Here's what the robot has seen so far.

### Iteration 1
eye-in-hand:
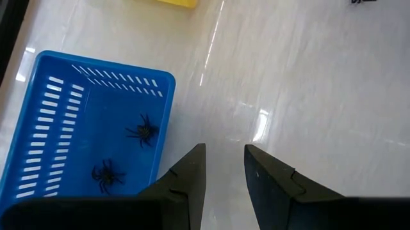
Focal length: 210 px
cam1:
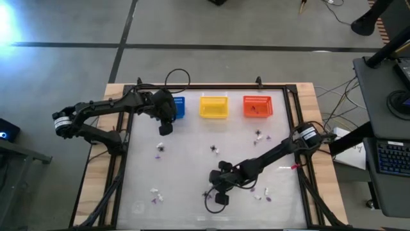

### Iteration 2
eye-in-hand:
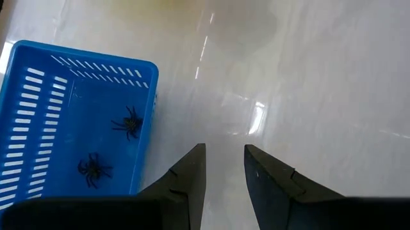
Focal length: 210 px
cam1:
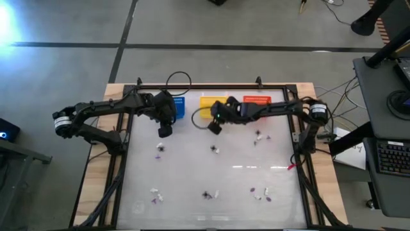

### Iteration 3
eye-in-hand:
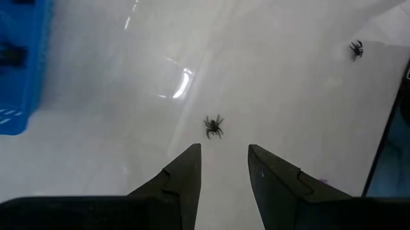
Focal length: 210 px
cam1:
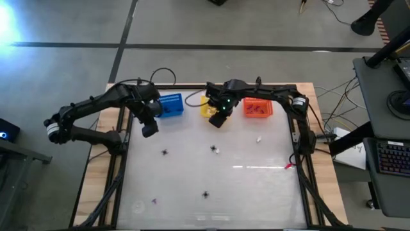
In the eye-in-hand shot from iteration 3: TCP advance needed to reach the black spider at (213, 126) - 162 mm
